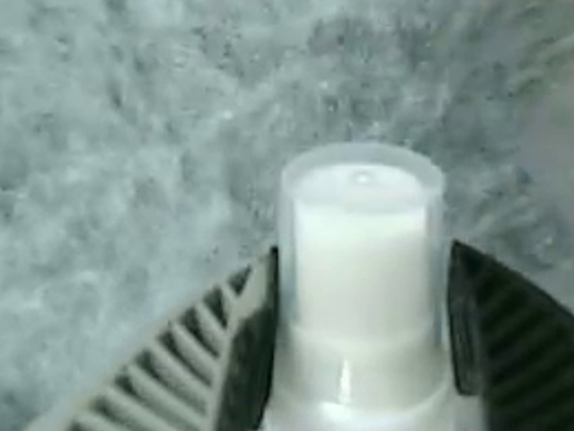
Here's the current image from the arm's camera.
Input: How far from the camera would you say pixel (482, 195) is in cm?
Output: 16.2
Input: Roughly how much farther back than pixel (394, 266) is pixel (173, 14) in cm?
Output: 4.1
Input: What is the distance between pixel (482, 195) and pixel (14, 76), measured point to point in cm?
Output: 7.7
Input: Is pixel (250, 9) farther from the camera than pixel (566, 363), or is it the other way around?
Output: pixel (250, 9)
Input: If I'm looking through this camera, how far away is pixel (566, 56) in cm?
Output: 15.5
